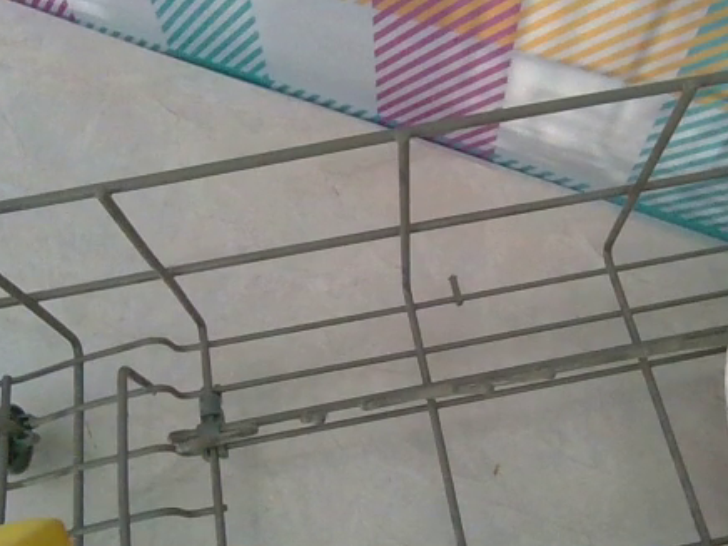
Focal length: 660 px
Measured from the camera, point (588, 279) is 386 millimetres away.
Depth-wise, of point (334, 211) and point (343, 431), the nearer is point (343, 431).
Point (550, 122) lies at roughly 404 millimetres from the camera.
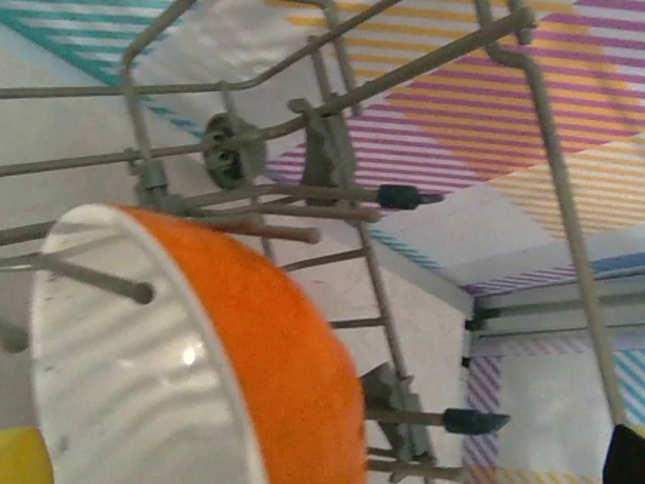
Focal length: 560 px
Measured from the camera, point (443, 77) is 241 millimetres away.
Depth-wise, of point (70, 112) and point (114, 216), the nearer is point (114, 216).
Point (591, 109) lies at roughly 246 millimetres from the camera.
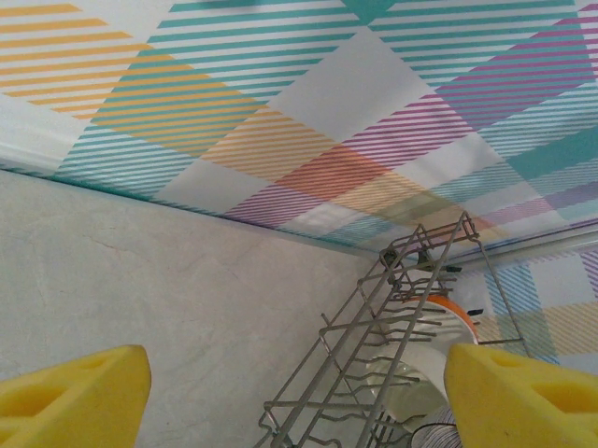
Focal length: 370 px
Measured from the camera, point (526, 397) is 64 millimetres away.
Depth-wise, of point (466, 175) and point (539, 110), the nearer is point (539, 110).
Point (110, 90) lies at roughly 229 millimetres from the camera.
